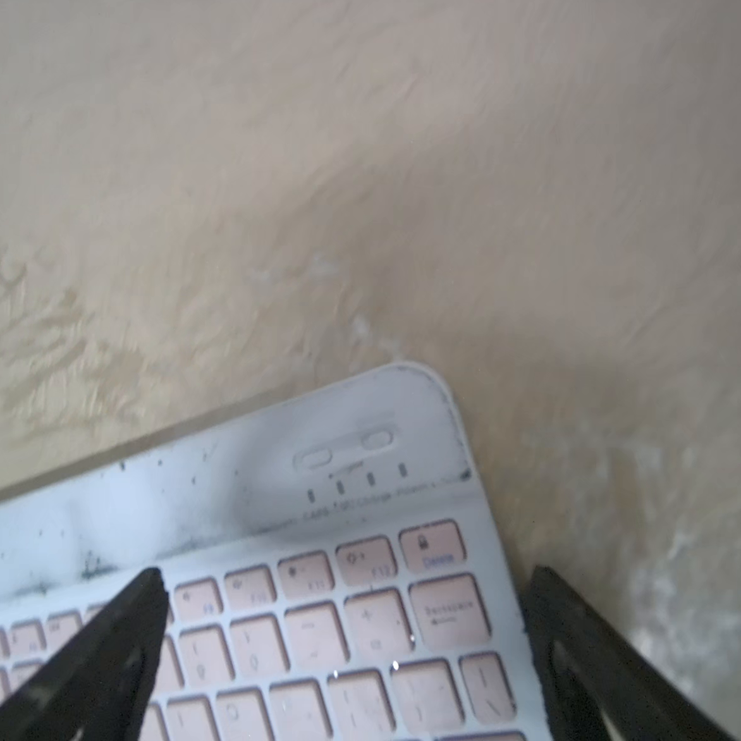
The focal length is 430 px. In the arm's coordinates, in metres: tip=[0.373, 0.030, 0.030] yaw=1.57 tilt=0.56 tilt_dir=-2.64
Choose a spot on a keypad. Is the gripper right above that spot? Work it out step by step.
Keypad: at (205, 625)
Going straight down, the gripper lands at: (361, 577)
Error right in the picture ≈ -0.046 m
Error up in the picture ≈ -0.020 m
Picture right, in the arm's axes = (cos(yaw), sin(yaw)) = (cos(1.57), sin(1.57)) = (0.001, 1.000)
Picture up, in the arm's axes = (-sin(yaw), cos(yaw)) = (-1.000, 0.001)
Move = error right × picture right + error up × picture up = -0.046 × (0.001, 1.000) + (-0.020) × (-1.000, 0.001) = (0.020, -0.046) m
Target = tip + move = (0.373, 0.030) + (0.020, -0.046) = (0.393, -0.016) m
Length of the move = √(0.020² + (-0.046)²) = 0.050 m
Lined up (within 0.02 m)? 0.050 ≥ 0.02, so no
